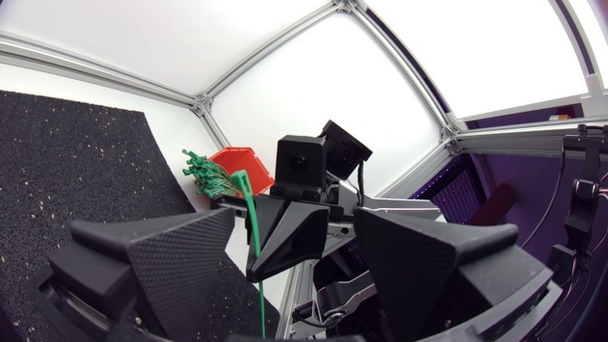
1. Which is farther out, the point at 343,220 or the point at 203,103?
the point at 203,103
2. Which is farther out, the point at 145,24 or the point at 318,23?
the point at 318,23
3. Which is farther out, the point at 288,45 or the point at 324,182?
the point at 288,45
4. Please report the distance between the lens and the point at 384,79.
approximately 0.749 m
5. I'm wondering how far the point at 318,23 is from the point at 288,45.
approximately 0.160 m
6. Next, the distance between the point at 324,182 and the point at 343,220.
approximately 0.043 m
